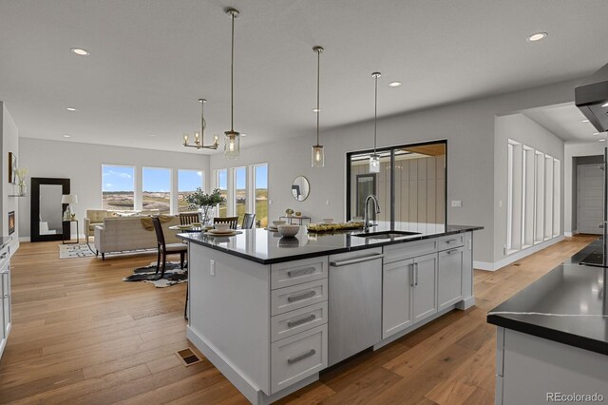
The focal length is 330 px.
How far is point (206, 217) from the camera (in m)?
5.14
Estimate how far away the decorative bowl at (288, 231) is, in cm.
255.1
